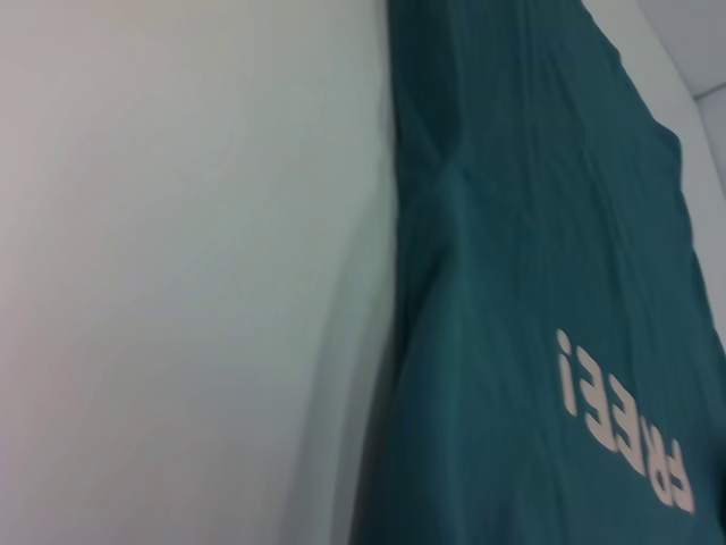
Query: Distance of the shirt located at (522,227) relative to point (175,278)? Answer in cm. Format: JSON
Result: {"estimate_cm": 24.2}
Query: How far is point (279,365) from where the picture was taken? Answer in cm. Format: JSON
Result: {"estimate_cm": 20.0}
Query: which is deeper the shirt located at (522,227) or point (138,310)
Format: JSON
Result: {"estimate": "shirt located at (522,227)"}
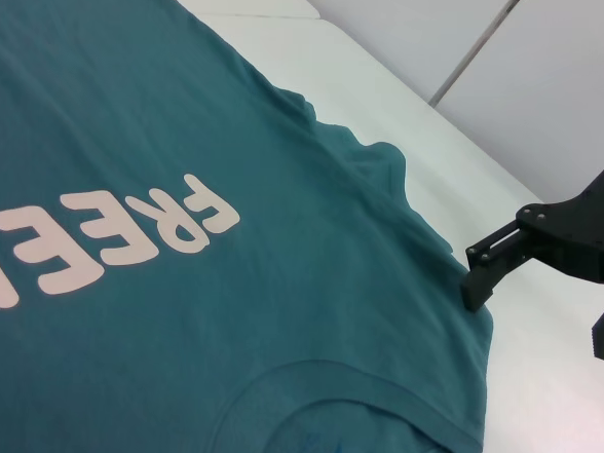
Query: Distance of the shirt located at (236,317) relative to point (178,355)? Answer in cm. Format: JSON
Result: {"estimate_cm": 4.8}
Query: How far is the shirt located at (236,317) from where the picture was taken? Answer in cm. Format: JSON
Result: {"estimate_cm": 33.7}
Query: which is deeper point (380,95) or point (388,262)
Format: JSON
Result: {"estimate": "point (380,95)"}
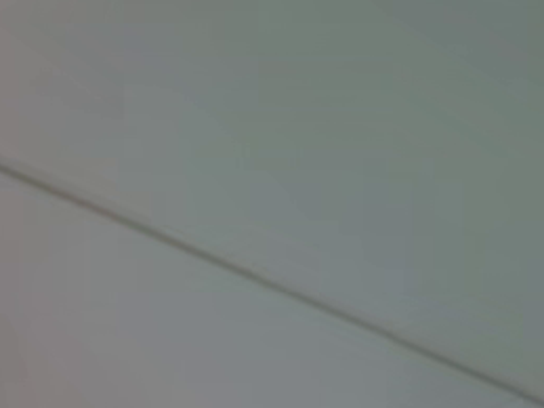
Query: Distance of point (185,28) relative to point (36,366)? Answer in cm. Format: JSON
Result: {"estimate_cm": 12.5}
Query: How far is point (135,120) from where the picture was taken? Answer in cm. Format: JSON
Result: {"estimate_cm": 33.6}
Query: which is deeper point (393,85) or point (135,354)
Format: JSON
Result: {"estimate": "point (393,85)"}
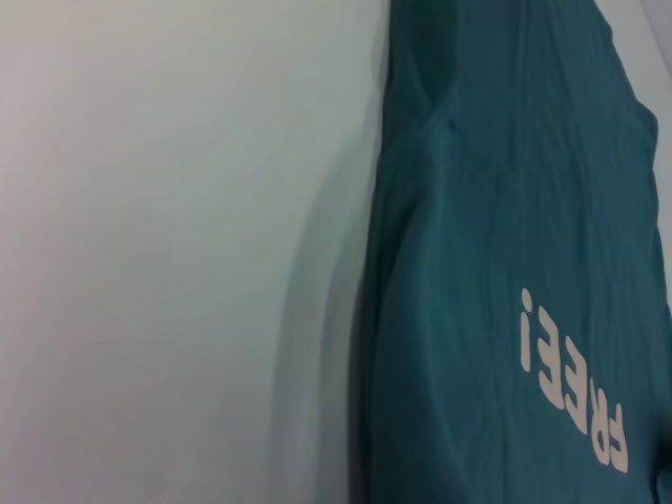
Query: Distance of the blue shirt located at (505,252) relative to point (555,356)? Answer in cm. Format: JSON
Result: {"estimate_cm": 7.6}
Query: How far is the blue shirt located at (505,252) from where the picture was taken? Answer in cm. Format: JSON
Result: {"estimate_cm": 33.7}
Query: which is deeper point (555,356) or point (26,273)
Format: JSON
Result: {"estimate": "point (555,356)"}
